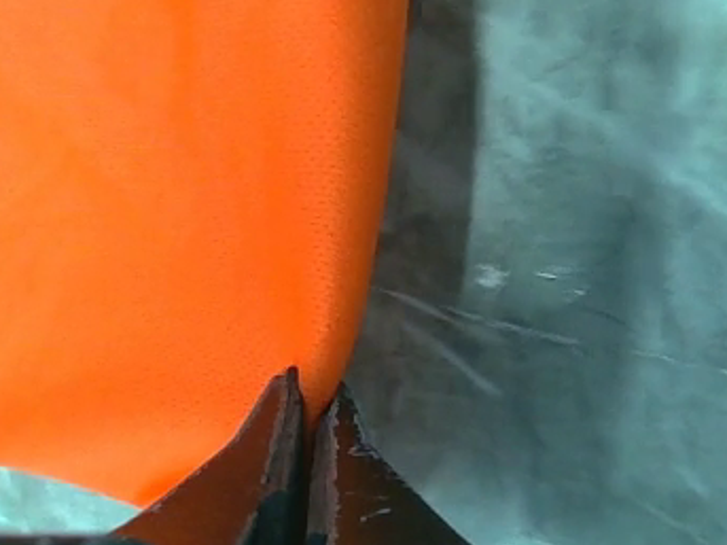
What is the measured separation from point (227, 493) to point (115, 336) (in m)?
0.112

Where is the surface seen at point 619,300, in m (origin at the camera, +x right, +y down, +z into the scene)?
(0.048, 0.005, 0.156)

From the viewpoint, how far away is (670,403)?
0.153 meters

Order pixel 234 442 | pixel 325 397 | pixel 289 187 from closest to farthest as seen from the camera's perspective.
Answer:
1. pixel 234 442
2. pixel 325 397
3. pixel 289 187

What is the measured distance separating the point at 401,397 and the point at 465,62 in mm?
69

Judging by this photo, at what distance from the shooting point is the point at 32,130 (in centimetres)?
19.9

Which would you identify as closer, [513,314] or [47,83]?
[513,314]

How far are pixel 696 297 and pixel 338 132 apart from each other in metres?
0.073

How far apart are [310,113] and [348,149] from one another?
0.010 meters

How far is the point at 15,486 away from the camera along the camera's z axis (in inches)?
8.72

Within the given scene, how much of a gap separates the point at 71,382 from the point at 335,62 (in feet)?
0.343

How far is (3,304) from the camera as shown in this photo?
0.689 ft

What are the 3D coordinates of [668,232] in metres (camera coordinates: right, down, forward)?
(0.055, -0.007, 0.152)

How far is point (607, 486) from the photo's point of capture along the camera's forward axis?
158 mm

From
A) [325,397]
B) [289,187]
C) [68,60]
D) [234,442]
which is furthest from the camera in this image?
[68,60]

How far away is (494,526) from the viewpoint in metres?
0.168

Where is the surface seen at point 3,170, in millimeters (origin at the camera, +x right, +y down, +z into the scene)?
(-90, -25, 205)

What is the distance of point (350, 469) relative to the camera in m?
0.101

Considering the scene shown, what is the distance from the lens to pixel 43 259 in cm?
20.3

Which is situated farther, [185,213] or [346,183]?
[185,213]

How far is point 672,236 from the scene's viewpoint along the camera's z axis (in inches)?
5.96

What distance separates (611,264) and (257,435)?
0.078 meters
